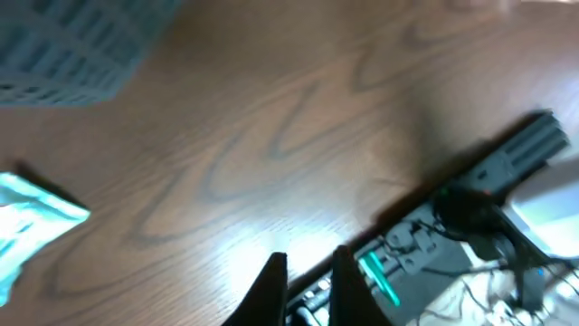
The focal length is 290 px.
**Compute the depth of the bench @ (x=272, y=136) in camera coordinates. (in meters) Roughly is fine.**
approx. 0.37 meters

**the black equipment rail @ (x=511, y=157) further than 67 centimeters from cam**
no

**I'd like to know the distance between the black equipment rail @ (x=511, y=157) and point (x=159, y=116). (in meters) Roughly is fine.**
approx. 0.46 meters

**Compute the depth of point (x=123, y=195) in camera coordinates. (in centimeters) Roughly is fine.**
approx. 34 centimeters

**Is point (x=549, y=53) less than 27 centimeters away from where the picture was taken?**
no

